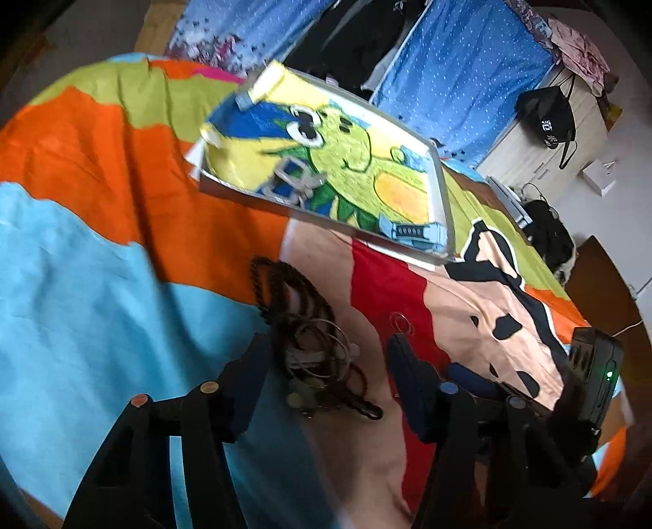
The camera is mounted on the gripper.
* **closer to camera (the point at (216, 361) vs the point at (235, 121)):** point at (216, 361)
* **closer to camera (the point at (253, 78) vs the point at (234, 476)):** point at (234, 476)
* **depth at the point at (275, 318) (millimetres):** 178
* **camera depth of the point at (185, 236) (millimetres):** 174
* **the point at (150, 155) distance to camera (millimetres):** 200
